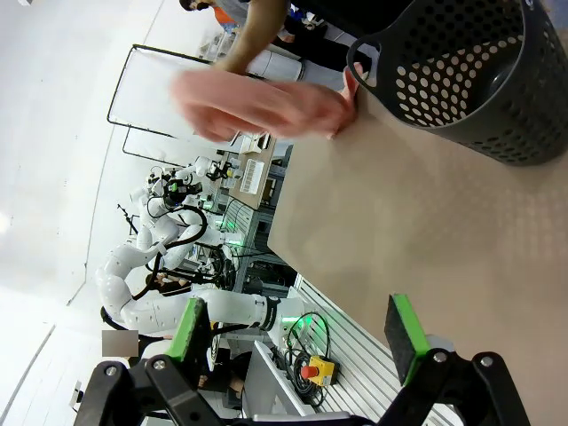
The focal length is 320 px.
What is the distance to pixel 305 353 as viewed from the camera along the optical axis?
3.388 ft

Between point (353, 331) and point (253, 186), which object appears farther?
point (253, 186)

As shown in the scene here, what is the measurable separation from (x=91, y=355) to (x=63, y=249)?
62.67 inches

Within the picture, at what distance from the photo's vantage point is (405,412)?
0.10 m

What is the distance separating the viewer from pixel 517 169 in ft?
1.23

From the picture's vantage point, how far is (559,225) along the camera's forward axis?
0.30 m

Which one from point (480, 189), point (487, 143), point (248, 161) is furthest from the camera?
point (248, 161)

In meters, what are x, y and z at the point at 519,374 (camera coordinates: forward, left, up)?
(0.299, -0.302, -0.200)

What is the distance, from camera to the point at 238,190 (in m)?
2.73

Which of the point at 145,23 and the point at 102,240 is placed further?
the point at 102,240

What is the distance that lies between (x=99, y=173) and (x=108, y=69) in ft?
4.52

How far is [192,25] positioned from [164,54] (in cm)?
58.3

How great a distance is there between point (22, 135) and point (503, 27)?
4829 mm

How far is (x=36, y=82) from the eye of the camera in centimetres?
304.8

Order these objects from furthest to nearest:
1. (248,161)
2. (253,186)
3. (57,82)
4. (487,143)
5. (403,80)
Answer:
(57,82)
(248,161)
(253,186)
(403,80)
(487,143)

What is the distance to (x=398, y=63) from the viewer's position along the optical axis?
0.40 m

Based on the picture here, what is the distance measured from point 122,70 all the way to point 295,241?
3.77 m

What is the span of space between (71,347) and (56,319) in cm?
60.4

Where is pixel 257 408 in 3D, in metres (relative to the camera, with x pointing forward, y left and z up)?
(1.202, 0.117, -0.810)

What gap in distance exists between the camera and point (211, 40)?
3.74m

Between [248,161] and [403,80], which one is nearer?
[403,80]

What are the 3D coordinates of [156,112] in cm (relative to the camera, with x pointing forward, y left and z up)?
(374.8, 165.1, 136.6)

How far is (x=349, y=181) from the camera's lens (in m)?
0.82
